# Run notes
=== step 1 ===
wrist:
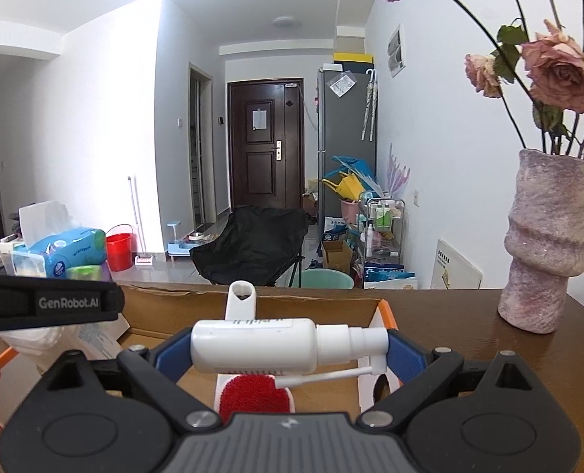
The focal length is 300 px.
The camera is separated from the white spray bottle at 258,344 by 11 cm.
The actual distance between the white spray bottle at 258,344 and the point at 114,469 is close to 8 cm.
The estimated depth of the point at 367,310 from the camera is 28 cm.
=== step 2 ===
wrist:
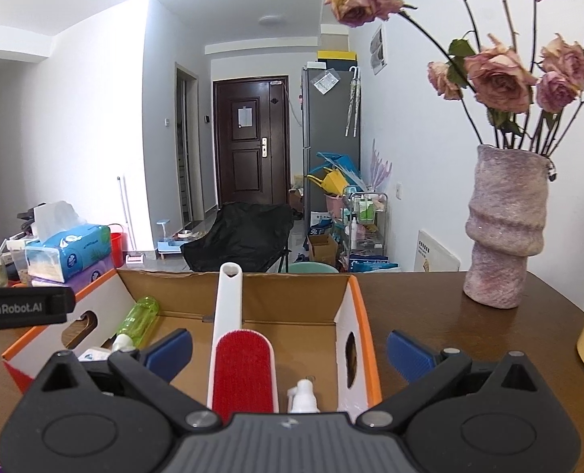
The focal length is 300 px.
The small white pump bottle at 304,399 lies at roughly 21 cm from the camera.
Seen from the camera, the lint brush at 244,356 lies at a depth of 23 cm.
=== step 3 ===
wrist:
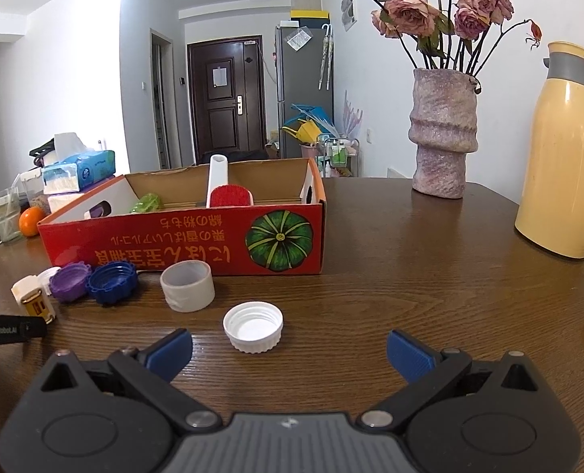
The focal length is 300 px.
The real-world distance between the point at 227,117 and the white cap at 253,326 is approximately 470 cm.
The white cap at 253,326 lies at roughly 20 cm from the camera.
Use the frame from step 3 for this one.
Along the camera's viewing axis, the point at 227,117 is 436 cm out.
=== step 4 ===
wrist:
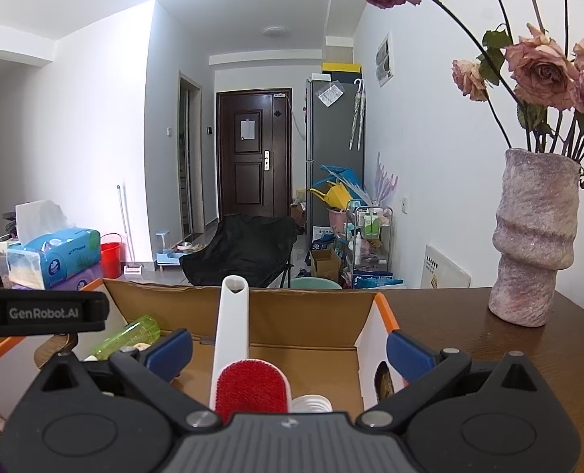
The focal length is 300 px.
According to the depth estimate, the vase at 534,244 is 29 cm from the camera.
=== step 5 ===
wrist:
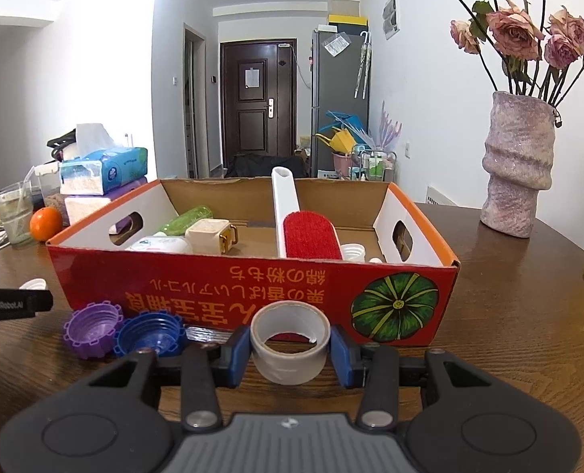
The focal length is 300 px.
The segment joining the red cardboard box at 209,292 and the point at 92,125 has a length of 40 cm.
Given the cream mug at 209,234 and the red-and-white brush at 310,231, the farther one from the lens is the cream mug.
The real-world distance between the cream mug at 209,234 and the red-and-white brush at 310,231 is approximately 11 cm.
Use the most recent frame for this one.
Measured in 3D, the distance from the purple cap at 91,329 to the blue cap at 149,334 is 6 cm.
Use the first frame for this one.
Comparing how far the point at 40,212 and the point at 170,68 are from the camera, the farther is the point at 170,68.
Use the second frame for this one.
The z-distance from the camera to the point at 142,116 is 232 cm.
